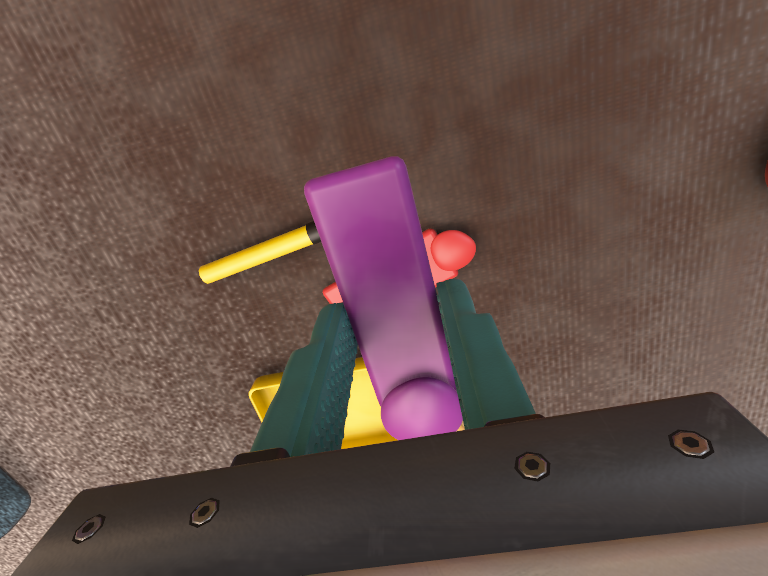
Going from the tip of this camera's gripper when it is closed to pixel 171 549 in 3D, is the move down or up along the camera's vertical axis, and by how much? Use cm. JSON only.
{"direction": "down", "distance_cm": 2.8}

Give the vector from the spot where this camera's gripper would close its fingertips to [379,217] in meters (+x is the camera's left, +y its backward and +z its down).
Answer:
(0.006, 0.024, -0.033)

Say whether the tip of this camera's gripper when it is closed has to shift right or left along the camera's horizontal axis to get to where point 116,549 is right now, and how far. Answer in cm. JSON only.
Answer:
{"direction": "left", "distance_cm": 4.5}

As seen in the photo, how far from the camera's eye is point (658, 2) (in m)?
0.245

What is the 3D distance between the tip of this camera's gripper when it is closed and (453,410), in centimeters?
4.6

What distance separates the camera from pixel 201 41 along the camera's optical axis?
10.26 inches

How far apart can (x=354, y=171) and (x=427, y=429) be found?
0.104 meters

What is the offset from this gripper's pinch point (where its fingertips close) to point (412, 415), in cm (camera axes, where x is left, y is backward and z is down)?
(-0.7, -0.2, 4.1)

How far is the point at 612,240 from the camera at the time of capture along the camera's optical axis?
0.313 metres

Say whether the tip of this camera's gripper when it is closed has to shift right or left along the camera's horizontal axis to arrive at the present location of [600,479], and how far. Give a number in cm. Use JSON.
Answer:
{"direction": "right", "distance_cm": 2.4}

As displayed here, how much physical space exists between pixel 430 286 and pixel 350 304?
0.099 feet

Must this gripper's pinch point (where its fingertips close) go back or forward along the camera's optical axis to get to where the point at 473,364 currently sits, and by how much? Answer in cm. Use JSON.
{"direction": "back", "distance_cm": 5.6}

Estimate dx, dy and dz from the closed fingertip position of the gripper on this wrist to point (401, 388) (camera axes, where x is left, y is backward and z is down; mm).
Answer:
(-2, -1, 30)

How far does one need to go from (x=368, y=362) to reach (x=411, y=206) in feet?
0.211

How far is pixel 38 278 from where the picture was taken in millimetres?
342

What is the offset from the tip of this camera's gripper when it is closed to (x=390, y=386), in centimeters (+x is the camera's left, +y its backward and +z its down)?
(0.2, -0.6, 3.0)

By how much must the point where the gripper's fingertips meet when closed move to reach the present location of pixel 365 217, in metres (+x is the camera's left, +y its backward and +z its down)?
(0.011, 0.024, -0.033)

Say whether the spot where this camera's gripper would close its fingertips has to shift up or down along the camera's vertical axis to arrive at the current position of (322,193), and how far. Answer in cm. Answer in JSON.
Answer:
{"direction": "up", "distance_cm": 4.1}

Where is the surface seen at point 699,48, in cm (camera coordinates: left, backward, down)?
(-20.8, -25.5, -15.8)

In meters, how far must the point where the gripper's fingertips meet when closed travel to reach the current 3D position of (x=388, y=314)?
0.009
